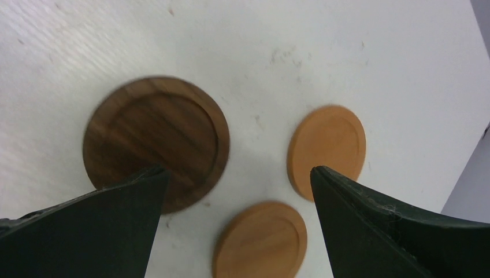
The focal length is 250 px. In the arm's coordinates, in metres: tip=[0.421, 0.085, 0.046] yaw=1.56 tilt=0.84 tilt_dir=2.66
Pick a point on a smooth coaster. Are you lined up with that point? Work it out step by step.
Smooth coaster: pixel (327, 144)
Going straight down, the gripper lands at: (218, 158)
Offset right in the picture ≈ 0.103 m
Offset up in the picture ≈ 0.002 m
Picture right, in the arm's axes = (cos(yaw), sin(yaw)) = (cos(1.56), sin(1.56)) = (0.011, 1.000)
Picture up, in the arm's axes = (-sin(yaw), cos(yaw)) = (-1.000, 0.011)
Move = offset right × picture right + offset up × picture up = 0.103 × (0.011, 1.000) + 0.002 × (-1.000, 0.011) = (-0.001, 0.103) m
Goal = tip + move = (0.421, 0.085) + (-0.001, 0.103) = (0.420, 0.188) m
Length of the move = √((-0.001)² + 0.103²) = 0.103 m
Lined up (within 0.02 m)? 0.103 ≥ 0.02, so no
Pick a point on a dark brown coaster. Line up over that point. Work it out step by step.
Dark brown coaster: pixel (157, 124)
Going straight down, the gripper lands at: (218, 158)
Offset right in the picture ≈ -0.040 m
Offset up in the picture ≈ 0.026 m
Picture right, in the arm's axes = (cos(yaw), sin(yaw)) = (cos(1.56), sin(1.56)) = (0.011, 1.000)
Picture up, in the arm's axes = (-sin(yaw), cos(yaw)) = (-1.000, 0.011)
Move = offset right × picture right + offset up × picture up = -0.040 × (0.011, 1.000) + 0.026 × (-1.000, 0.011) = (-0.026, -0.040) m
Goal = tip + move = (0.421, 0.085) + (-0.026, -0.040) = (0.395, 0.045) m
Length of the move = √((-0.026)² + (-0.040)²) = 0.048 m
Already lined up (within 0.02 m)? 0.048 ≥ 0.02, so no
